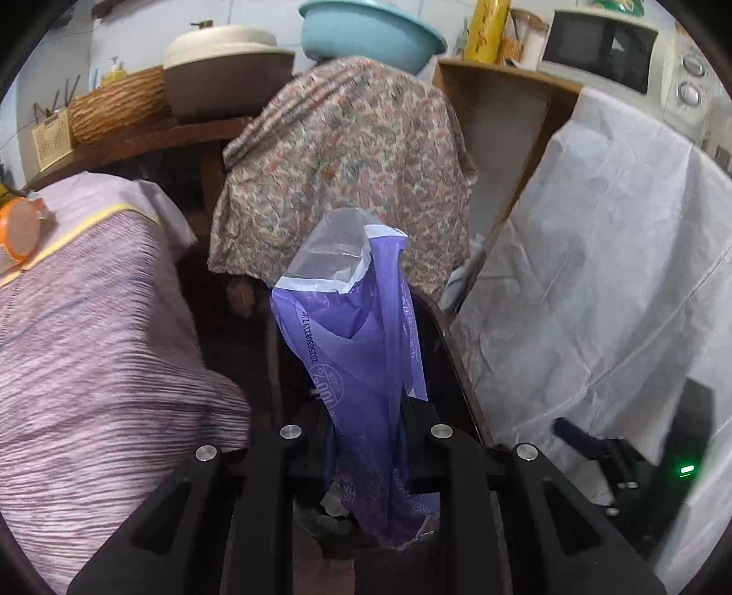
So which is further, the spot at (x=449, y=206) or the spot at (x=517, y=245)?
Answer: the spot at (x=449, y=206)
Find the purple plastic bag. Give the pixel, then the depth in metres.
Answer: (x=357, y=348), 0.08 m
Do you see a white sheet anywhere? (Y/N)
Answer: Y
